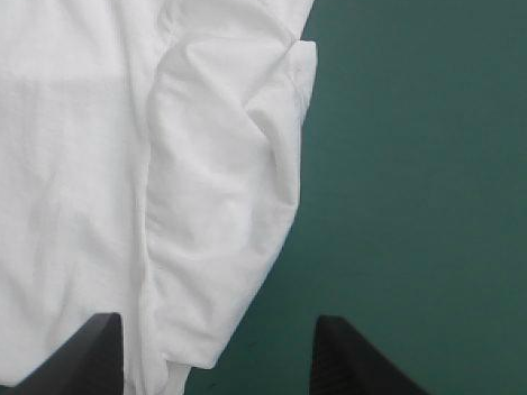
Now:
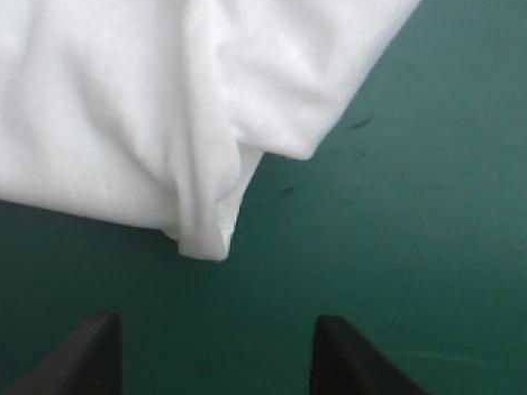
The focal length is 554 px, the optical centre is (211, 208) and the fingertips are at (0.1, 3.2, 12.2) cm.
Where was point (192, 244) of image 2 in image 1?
out of view
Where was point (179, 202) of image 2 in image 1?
out of view
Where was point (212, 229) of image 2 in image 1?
out of view
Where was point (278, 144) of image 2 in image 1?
[191, 361]
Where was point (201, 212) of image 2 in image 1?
out of view
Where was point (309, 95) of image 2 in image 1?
[204, 335]
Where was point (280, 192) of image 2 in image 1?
[206, 387]
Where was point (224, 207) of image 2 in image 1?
out of view
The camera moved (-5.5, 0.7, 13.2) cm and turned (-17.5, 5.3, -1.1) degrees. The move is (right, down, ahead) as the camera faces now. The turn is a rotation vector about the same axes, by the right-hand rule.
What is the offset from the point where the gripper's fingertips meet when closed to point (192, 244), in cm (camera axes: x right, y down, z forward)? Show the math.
Match in image 1: out of view, so can't triangulate
Depth ≈ 16.5 cm
Right of the camera = (x - centre x) · depth / focal length = (192 - 211) · 16.5 / 554 = -0.6 cm
Down from the camera = (y - centre y) · depth / focal length = (244 - 208) · 16.5 / 554 = 1.1 cm
From the fingertips = (right, down, depth) - fingertips = (-0.6, 1.1, 16.5) - (0.1, 3.2, 12.2) = (-0.7, -2.1, 4.3) cm
Between the fingers? no
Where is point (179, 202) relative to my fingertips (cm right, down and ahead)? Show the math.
Match in image 1: out of view, so can't triangulate
Depth ≈ 15.5 cm
Right of the camera = (x - centre x) · depth / focal length = (179 - 211) · 15.5 / 554 = -0.9 cm
Down from the camera = (y - centre y) · depth / focal length = (202 - 208) · 15.5 / 554 = -0.2 cm
From the fingertips = (right, down, depth) - fingertips = (-0.9, -0.2, 15.5) - (0.1, 3.2, 12.2) = (-1.0, -3.4, 3.3) cm
Between the fingers? no
